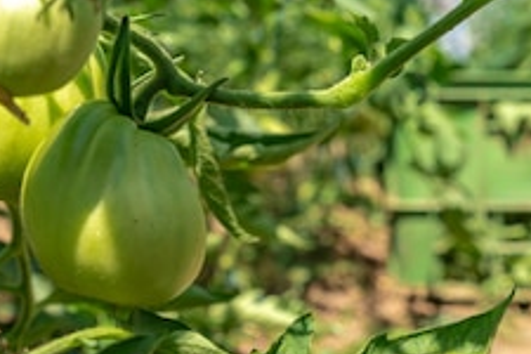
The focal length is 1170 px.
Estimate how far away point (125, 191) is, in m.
0.441
